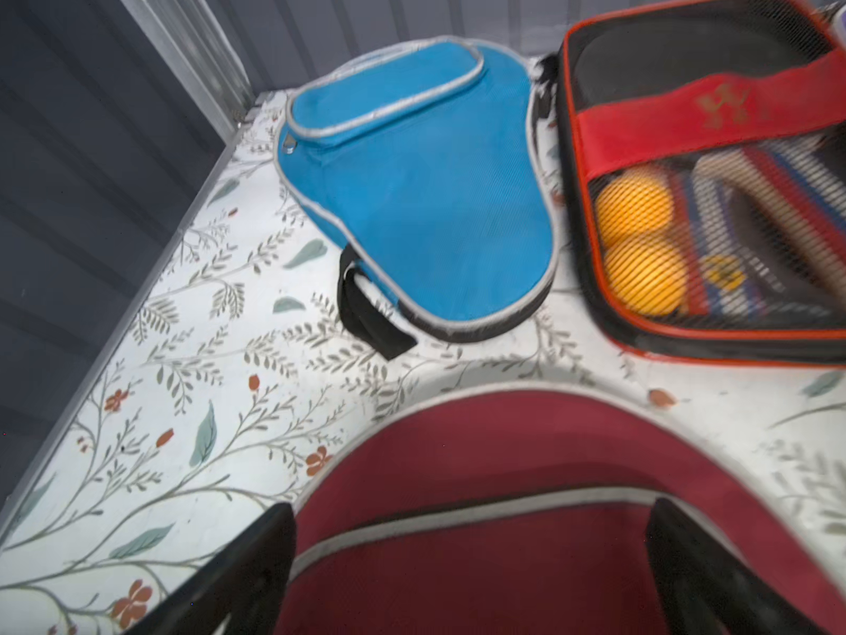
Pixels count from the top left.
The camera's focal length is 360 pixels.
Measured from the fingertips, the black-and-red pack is 18 cm away.
